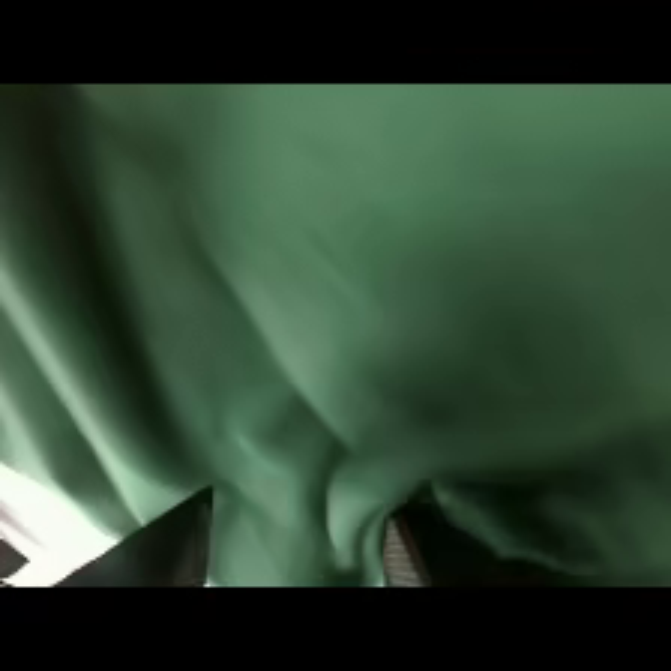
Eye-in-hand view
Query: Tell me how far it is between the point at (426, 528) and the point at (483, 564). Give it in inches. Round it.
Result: 1
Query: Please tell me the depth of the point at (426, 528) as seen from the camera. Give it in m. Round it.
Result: 0.16
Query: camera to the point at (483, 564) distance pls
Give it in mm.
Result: 140
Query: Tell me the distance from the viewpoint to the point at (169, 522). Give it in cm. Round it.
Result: 17
